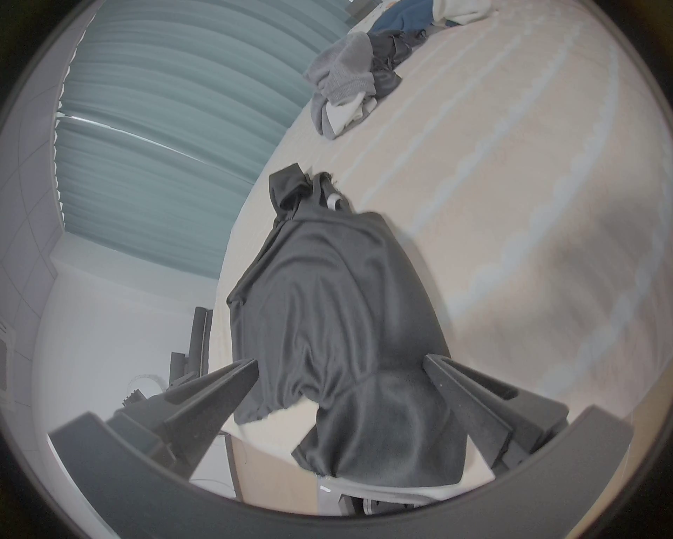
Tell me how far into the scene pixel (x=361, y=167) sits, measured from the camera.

It's roughly 9.0 inches from the lens.

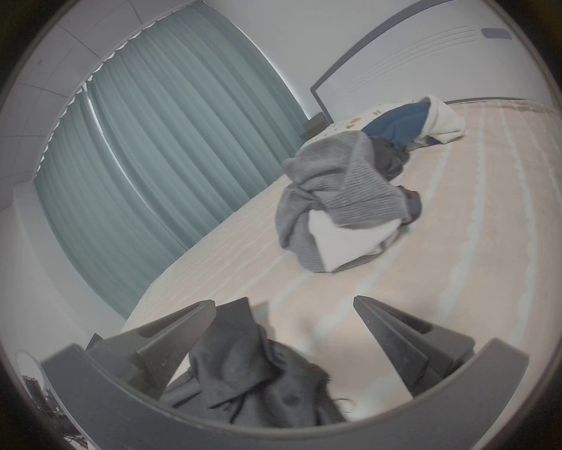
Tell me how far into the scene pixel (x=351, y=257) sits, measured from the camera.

It's roughly 6.0 inches from the lens.

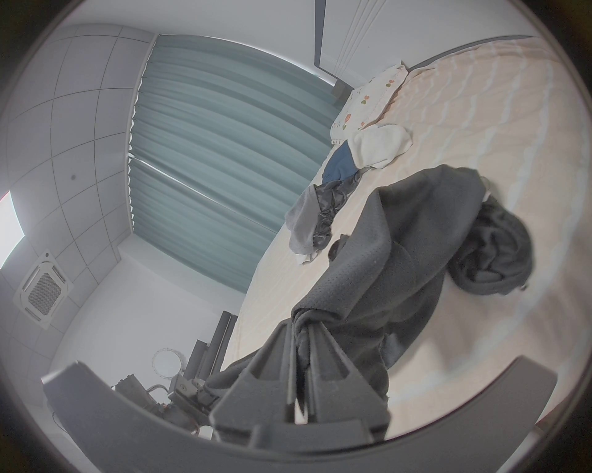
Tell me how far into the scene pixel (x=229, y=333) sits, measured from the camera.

It's roughly 89.0 inches from the lens.

